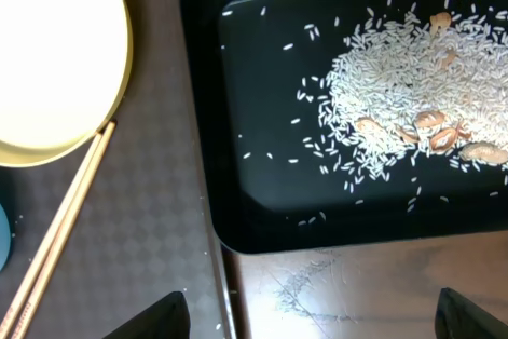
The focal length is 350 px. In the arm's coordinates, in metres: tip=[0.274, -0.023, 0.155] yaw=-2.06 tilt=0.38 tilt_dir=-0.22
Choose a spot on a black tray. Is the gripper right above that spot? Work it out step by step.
Black tray: at (271, 193)
Where the gripper would land: (329, 226)
Error right in the picture ≈ -0.044 m
Error up in the picture ≈ 0.023 m
Picture right, in the arm's axes = (cos(yaw), sin(yaw)) = (cos(-2.06), sin(-2.06)) = (-0.470, -0.883)
Picture up, in the arm's axes = (-sin(yaw), cos(yaw)) = (0.883, -0.470)
Move = error right × picture right + error up × picture up = -0.044 × (-0.470, -0.883) + 0.023 × (0.883, -0.470) = (0.041, 0.028) m
New position = tip + move = (0.274, -0.023) + (0.041, 0.028) = (0.315, 0.005) m
Length of the move = √(0.041² + 0.028²) = 0.050 m
Lined up (within 0.02 m)? 0.050 ≥ 0.02, so no
